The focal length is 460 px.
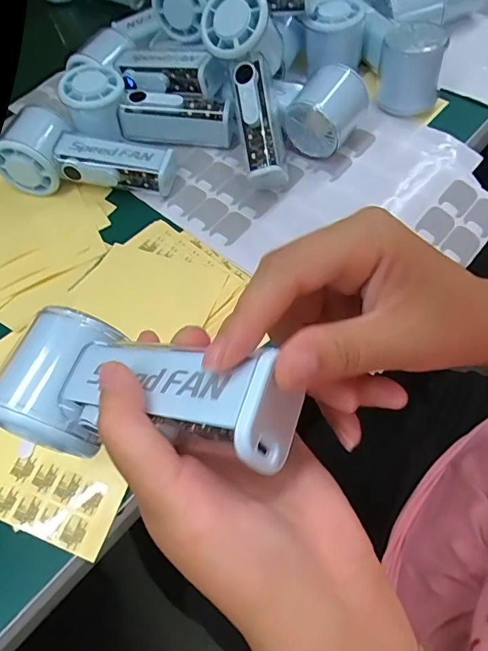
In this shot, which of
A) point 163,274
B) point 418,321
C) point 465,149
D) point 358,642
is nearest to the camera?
point 358,642

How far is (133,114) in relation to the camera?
41.8 cm

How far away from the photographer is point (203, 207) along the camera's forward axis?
0.407m

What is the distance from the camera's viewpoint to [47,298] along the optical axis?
37.6 centimetres

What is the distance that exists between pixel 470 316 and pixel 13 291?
13.52 inches

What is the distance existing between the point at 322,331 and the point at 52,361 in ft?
0.407

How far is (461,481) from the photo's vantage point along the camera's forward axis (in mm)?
343

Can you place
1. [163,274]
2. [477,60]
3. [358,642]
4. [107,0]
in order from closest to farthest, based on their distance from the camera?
[358,642], [163,274], [477,60], [107,0]

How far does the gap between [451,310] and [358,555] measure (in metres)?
0.095

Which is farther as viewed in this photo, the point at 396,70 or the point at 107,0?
the point at 107,0

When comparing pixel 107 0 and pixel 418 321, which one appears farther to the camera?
pixel 107 0

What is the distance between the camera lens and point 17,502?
29.5 centimetres

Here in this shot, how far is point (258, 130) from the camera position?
377mm

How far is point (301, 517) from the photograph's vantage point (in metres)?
0.163

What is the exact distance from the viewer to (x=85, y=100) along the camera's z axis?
401mm

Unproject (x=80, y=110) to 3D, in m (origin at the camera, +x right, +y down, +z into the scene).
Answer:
(-0.144, -0.190, 0.407)

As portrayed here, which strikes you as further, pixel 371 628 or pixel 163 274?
pixel 163 274

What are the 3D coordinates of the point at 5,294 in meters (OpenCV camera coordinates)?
(-0.196, -0.025, 0.378)

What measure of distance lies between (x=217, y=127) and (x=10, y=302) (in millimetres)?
234

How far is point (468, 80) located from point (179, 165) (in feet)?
1.317

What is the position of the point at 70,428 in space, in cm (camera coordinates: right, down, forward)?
(-7.5, 4.5, 20.0)

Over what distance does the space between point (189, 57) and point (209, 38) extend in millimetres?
39

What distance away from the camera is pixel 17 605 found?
289 mm
